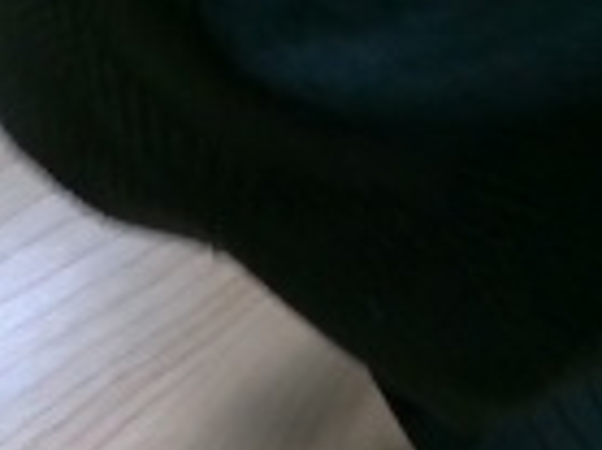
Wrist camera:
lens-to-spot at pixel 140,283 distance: 221 millimetres.
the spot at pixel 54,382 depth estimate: 192 millimetres.
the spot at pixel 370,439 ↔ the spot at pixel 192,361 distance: 47 millimetres.
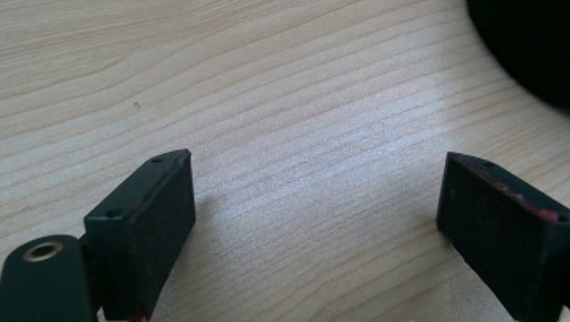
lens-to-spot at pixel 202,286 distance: 95 millimetres.
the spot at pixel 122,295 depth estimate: 62 millimetres.
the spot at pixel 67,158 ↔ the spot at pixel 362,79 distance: 108 millimetres.
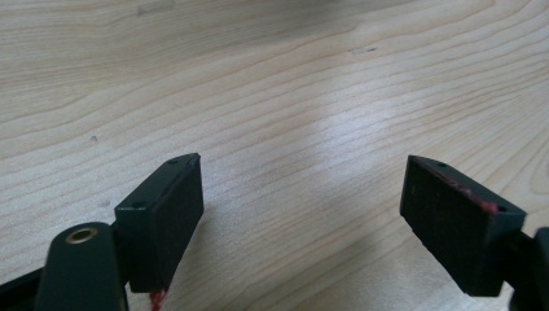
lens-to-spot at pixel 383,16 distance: 188 millimetres.
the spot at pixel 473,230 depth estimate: 66 millimetres.
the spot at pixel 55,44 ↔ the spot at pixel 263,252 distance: 146 millimetres.
